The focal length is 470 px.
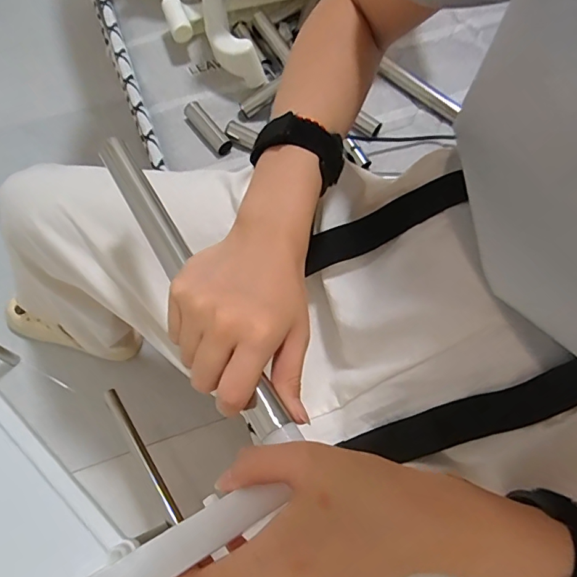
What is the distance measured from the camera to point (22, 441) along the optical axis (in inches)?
23.85

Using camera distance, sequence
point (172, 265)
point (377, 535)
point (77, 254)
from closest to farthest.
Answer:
1. point (377, 535)
2. point (172, 265)
3. point (77, 254)

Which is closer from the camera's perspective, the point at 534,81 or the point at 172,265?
the point at 534,81

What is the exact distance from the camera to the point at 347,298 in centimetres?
37.7

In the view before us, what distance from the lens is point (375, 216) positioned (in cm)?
38.3

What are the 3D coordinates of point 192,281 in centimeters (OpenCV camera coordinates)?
(-5.5, -0.4, 26.5)

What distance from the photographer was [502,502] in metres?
0.225

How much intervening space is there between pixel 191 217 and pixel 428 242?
0.208m

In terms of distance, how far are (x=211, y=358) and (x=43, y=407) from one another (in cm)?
70.5

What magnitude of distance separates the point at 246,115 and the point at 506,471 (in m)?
0.496

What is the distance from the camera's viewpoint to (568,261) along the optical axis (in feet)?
0.809

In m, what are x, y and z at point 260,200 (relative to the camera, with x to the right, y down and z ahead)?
(-0.018, -0.054, 0.291)

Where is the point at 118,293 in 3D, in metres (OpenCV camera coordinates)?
(-0.166, 0.005, 0.447)

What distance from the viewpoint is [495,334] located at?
30.6cm

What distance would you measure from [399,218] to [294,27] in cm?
42.6

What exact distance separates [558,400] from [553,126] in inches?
6.53

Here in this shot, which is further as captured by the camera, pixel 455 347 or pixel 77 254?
pixel 77 254

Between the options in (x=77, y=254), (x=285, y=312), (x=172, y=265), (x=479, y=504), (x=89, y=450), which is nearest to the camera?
(x=479, y=504)

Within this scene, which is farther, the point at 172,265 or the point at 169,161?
the point at 169,161

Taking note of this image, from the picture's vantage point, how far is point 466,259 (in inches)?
12.86

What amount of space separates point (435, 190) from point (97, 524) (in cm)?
57.5

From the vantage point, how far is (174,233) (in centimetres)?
39.6

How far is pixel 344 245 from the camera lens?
0.380m
